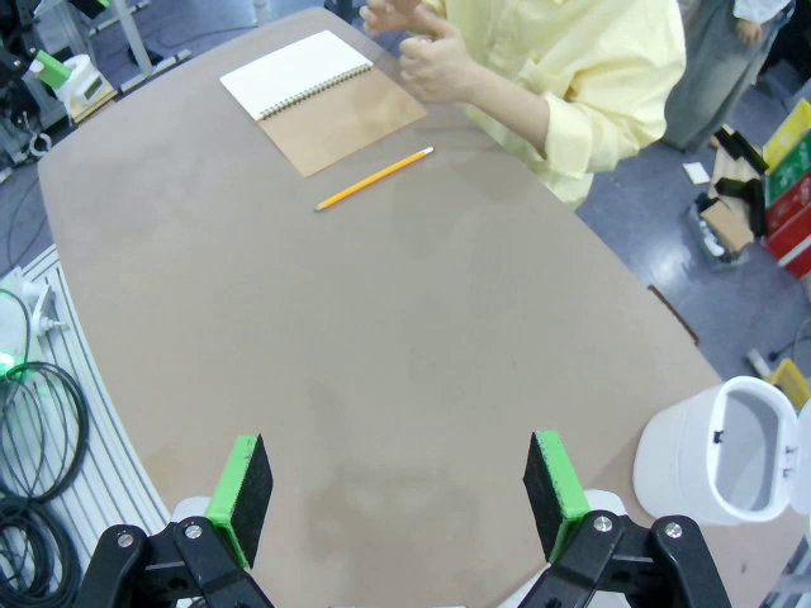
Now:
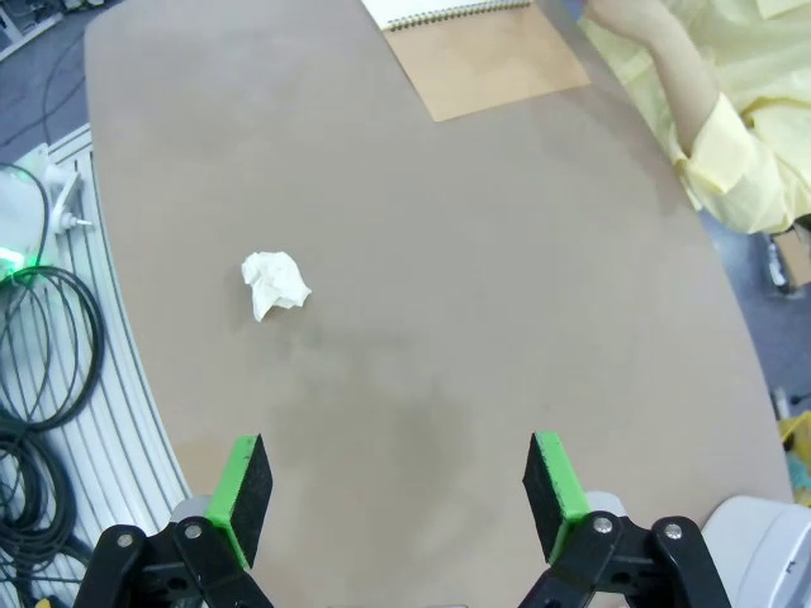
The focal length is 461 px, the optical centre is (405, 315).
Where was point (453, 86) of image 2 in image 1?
[316, 147]
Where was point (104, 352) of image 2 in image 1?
[88, 424]
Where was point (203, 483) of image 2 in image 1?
[168, 485]
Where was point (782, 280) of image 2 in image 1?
[721, 250]
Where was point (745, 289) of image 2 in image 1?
[690, 271]
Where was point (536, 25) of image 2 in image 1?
[380, 83]
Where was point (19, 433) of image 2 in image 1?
[23, 504]
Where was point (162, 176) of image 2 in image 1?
[112, 261]
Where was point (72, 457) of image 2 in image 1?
[72, 520]
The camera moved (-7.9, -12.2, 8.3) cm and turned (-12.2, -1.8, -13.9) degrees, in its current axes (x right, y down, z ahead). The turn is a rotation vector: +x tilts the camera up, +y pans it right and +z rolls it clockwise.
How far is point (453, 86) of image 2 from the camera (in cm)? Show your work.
Same point in image 1: (316, 147)
Lens distortion: too large to triangulate
Depth by eye: about 43.9 cm
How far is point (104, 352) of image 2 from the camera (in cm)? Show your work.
Same point in image 1: (88, 424)
Lens distortion: too large to triangulate
Depth by eye: about 50.2 cm
